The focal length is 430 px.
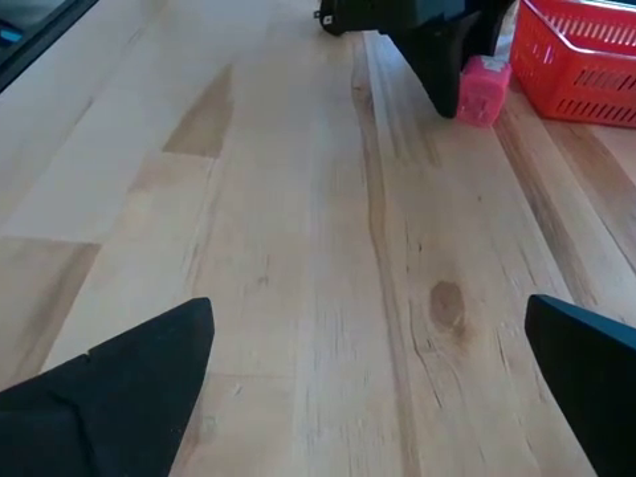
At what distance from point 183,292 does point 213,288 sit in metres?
0.012

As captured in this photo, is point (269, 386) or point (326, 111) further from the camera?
point (326, 111)

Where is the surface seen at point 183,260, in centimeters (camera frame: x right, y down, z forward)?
(-5.9, 1.0, 19.3)

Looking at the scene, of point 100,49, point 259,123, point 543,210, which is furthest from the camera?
point 100,49

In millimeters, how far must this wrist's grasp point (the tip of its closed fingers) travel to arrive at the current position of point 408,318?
80

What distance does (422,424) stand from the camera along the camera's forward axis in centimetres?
15.3

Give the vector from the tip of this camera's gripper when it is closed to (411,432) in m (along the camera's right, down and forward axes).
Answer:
(0.017, 0.050, 0.042)

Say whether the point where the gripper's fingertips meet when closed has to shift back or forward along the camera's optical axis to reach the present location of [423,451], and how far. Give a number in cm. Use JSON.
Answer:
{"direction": "forward", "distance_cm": 3.8}

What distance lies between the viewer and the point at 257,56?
0.337 meters

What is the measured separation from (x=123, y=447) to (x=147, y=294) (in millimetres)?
116

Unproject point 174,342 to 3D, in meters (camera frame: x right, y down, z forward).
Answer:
(-0.028, 0.020, 0.085)

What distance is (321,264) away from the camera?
20.0cm

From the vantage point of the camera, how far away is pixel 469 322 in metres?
0.186

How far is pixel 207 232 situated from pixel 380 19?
0.142 meters

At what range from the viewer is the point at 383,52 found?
1.211ft

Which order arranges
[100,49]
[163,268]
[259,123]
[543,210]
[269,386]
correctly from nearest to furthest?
[269,386] < [163,268] < [543,210] < [259,123] < [100,49]

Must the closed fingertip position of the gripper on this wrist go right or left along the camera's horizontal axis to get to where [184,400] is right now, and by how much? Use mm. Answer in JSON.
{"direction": "left", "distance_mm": 44}

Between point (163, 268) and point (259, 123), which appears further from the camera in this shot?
point (259, 123)

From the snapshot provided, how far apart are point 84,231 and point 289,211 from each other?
9.5 centimetres

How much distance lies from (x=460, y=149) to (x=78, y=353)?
23.9cm

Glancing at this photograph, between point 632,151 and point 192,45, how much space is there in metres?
0.343

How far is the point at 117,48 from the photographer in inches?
12.55

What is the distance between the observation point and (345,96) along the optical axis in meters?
0.310

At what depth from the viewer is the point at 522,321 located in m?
0.189

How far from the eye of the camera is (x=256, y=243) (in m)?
0.205

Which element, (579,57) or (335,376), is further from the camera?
(579,57)

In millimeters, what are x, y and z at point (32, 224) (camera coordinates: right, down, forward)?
(-128, -6, 198)
